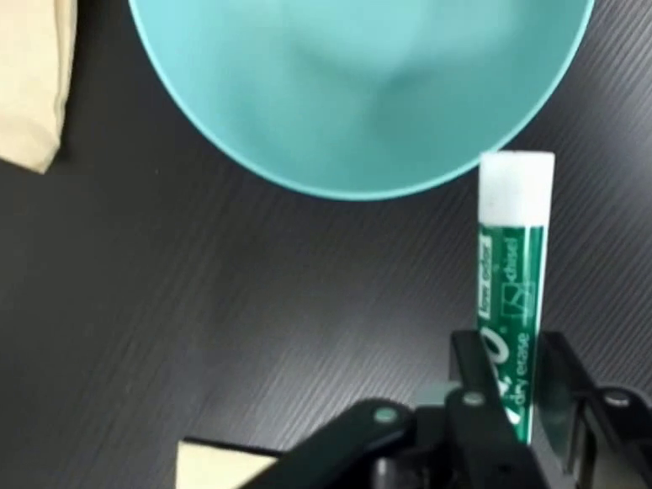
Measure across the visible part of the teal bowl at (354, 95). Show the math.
Actual size ≈ 14.5 cm
Edge pixels: (174, 100), (546, 100)
Size in pixels = 546 − 174 = 372 px
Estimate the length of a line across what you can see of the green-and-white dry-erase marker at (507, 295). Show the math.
Actual size ≈ 1.7 cm
Edge pixels: (478, 293), (541, 298)
Size in pixels = √((541 − 478)² + (298 − 293)²) = 63 px
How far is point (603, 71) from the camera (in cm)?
28.6
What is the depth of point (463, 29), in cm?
29.0
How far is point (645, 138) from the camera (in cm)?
29.3
